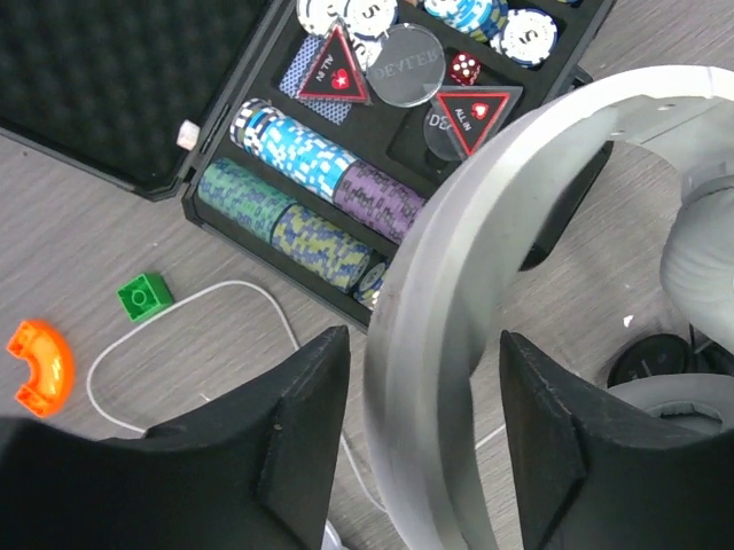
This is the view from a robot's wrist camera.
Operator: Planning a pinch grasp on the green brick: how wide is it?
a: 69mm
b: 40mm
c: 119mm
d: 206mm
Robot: b
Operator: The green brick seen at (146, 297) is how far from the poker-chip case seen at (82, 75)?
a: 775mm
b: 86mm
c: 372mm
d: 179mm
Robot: d
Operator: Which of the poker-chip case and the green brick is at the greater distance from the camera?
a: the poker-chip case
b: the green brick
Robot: b
